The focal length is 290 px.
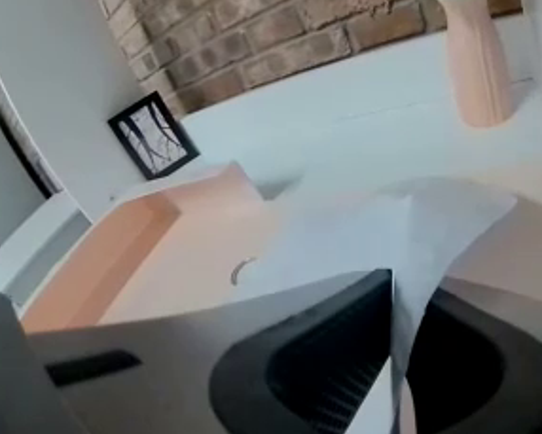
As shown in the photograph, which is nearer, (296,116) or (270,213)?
(270,213)

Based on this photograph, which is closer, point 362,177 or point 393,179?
point 393,179

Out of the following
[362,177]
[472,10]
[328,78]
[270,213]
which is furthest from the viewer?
[328,78]

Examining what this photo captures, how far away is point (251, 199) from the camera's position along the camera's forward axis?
0.326 metres

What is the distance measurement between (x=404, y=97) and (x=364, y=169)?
0.429 feet

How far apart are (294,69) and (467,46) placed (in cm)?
33.8

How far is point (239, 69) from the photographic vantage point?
522 millimetres

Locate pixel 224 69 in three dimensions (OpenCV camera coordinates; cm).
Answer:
(-10.8, -28.0, 54.1)

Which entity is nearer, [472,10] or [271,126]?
[472,10]

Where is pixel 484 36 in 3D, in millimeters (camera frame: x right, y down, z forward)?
(165, -143, 153)

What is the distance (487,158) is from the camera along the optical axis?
0.184 meters

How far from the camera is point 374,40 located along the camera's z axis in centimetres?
34.9

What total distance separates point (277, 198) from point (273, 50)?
0.292 m

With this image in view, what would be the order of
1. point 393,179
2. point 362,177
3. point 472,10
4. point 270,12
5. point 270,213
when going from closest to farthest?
1. point 472,10
2. point 393,179
3. point 362,177
4. point 270,213
5. point 270,12

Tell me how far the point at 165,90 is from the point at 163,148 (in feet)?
0.592

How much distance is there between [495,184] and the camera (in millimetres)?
164

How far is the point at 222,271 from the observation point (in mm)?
283

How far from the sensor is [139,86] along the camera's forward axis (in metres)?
0.603

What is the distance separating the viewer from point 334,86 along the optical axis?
36.0 centimetres

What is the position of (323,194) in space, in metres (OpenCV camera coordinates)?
(0.049, -0.021, 0.281)

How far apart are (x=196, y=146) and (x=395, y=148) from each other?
45.8cm

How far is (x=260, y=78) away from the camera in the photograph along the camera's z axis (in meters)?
0.511

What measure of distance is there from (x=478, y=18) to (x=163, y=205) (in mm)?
429
